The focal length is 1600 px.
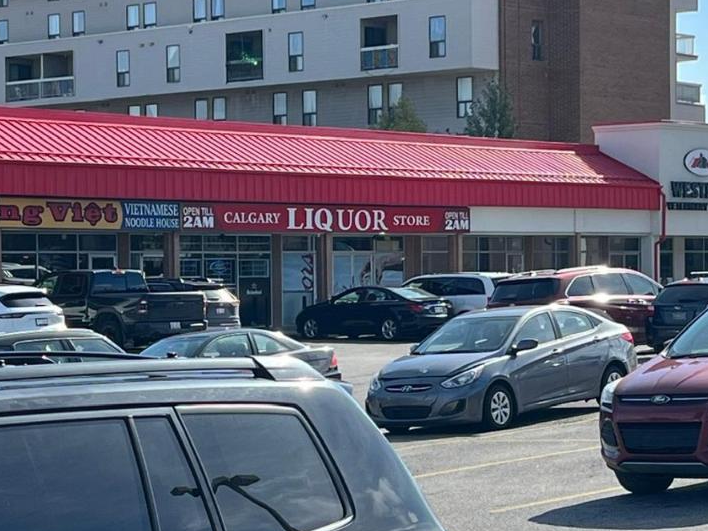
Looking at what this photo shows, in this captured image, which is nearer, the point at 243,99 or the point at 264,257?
the point at 264,257

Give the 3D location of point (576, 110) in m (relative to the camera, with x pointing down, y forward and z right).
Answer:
(-7.16, 73.79, 10.28)

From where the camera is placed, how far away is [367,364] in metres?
34.0

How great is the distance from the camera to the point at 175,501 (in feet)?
14.4

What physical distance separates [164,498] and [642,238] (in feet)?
182

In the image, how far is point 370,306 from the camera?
137 ft

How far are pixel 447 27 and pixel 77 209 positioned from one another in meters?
31.8

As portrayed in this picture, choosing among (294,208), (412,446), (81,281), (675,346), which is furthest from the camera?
(294,208)

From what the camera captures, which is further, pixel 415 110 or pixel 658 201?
pixel 415 110

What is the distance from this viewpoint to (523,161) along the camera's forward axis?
5505cm

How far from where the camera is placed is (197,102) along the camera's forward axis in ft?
258

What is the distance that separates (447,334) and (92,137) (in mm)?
24619

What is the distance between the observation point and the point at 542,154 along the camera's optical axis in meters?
56.8

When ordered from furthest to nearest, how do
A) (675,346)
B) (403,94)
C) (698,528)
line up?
(403,94) → (675,346) → (698,528)

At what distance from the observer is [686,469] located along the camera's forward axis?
12807 millimetres

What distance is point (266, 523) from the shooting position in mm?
4611

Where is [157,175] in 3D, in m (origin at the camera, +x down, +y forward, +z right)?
(-2.44, 43.26, -5.32)

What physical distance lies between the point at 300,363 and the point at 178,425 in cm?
78

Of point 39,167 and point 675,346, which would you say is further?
point 39,167

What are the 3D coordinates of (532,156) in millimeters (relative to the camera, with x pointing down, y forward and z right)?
(-3827, 56088, 6269)

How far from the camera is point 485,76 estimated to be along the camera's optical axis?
71.9 m

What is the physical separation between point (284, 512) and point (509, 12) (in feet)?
224

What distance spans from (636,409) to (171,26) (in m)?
67.3
